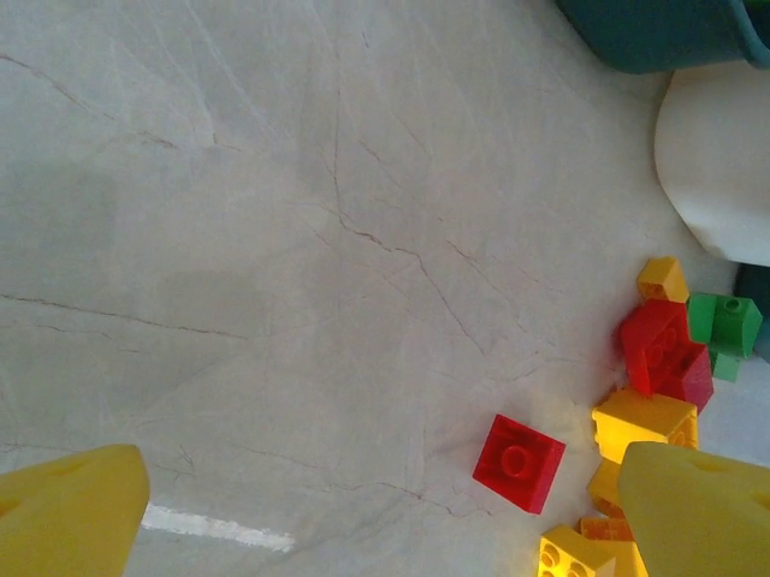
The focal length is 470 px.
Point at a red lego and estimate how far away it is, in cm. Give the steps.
Pixel: (520, 459)
Edges: (482, 449), (552, 480)
Size in the image = √((552 − 482)² + (480 − 449)²) = 77 px
Real size ≈ 3.3 cm
Distance = focal length × real size ÷ size in the image = 470 × 3.3 ÷ 77 = 20.1 cm
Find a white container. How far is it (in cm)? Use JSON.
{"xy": [712, 135], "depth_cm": 22.9}
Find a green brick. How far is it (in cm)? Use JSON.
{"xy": [702, 307], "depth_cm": 29.6}
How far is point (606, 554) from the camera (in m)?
0.242
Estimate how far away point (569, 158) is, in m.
0.225
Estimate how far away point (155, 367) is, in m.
0.134
